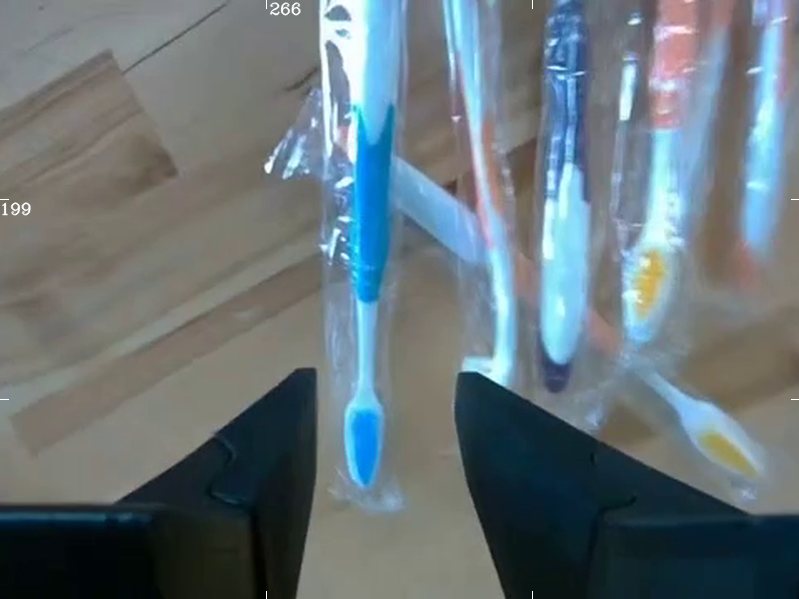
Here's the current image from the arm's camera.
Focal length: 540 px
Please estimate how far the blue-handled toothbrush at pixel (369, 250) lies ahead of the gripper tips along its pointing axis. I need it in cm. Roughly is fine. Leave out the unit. 7
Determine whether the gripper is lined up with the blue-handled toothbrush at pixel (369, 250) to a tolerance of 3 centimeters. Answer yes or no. yes
